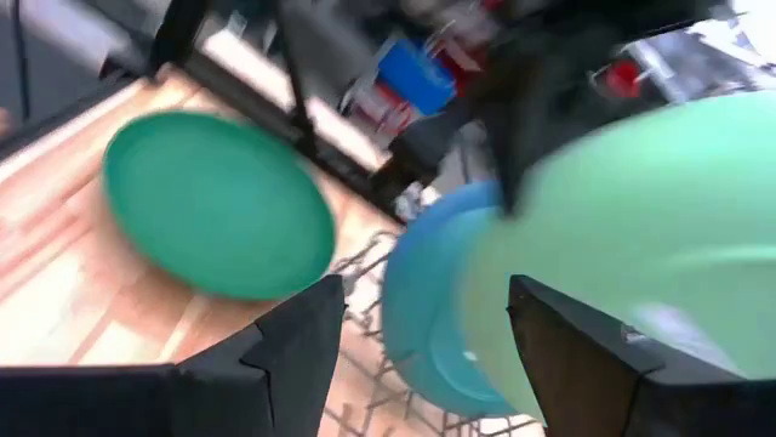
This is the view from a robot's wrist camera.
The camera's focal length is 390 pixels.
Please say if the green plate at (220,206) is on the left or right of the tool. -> left
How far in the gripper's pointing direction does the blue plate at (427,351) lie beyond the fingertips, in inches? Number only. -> 7.5
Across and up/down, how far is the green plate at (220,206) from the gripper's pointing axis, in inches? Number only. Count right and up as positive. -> [-8.1, -3.4]
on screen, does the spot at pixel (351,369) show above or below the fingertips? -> below
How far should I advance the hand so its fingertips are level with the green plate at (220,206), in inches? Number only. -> 12.8
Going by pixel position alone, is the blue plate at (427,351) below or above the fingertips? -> below
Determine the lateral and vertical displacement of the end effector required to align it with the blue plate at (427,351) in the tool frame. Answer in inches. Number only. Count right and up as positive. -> [0.9, -6.9]
